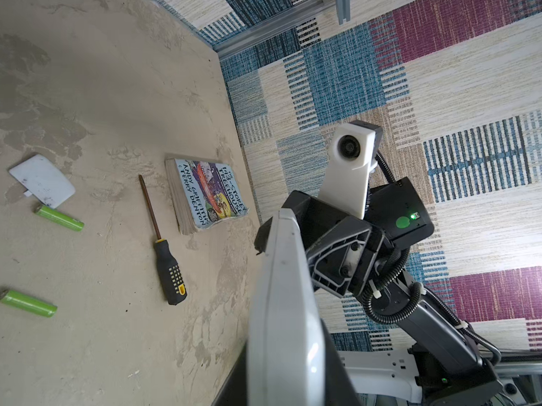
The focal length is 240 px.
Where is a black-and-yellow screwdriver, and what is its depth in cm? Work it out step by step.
Position in the image: (167, 265)
Edge pixels: (138, 176), (178, 303)
Size in pixels = √((178 - 138)² + (303 - 176)²) = 133 px
True size ≈ 19.0 cm
Depth = focal length × true size / size in pixels = 240 × 19.0 / 133 = 34.3 cm
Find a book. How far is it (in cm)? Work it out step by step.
Position in the image: (205, 193)
Edge pixels: (200, 161), (214, 224)
Size in pixels = √((214 - 200)² + (224 - 161)²) = 65 px
True size ≈ 12.5 cm
Depth = focal length × true size / size in pixels = 240 × 12.5 / 65 = 46.2 cm
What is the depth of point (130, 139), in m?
0.374
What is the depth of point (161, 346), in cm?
34.6
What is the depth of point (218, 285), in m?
0.499
